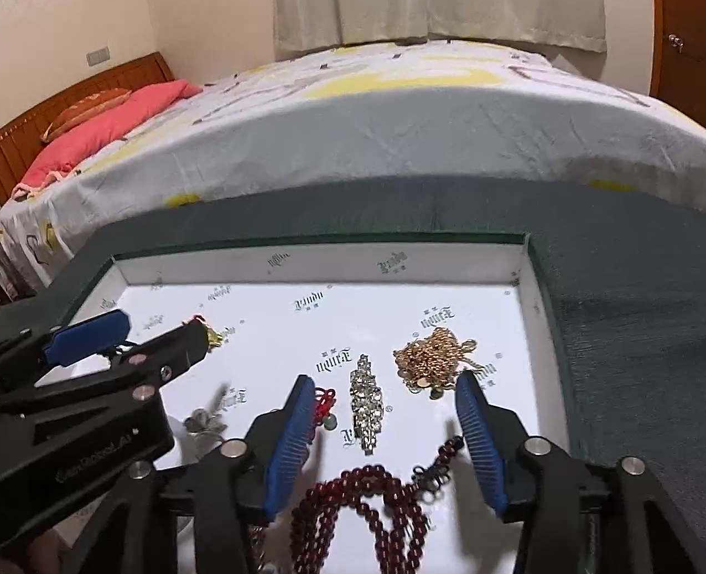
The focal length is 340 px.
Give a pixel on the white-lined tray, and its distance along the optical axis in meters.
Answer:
[325, 264], 0.207 meters

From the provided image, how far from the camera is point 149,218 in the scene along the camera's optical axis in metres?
0.443

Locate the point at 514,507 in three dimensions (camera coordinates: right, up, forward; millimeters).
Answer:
(34, -48, 57)

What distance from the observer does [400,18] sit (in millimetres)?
1224

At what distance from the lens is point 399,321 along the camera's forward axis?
0.182 metres

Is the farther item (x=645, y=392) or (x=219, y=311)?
(x=219, y=311)

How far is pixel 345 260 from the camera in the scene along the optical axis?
0.664ft

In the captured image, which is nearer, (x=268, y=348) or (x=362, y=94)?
(x=268, y=348)

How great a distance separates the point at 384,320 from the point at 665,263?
23.3cm

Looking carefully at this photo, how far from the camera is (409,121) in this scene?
13.26 inches

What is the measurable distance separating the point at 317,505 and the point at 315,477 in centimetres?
1.7

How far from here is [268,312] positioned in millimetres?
207

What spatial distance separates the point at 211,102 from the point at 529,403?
94.1 cm

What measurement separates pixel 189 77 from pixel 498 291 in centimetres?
230.8

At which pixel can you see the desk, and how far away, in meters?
(657, 346), 0.129 meters

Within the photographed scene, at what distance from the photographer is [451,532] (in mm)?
100

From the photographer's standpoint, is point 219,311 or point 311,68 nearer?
point 219,311

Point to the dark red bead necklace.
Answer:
(359, 534)

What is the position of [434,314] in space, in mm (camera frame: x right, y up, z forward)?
(44, -15, 181)

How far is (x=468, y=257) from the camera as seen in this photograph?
182 millimetres
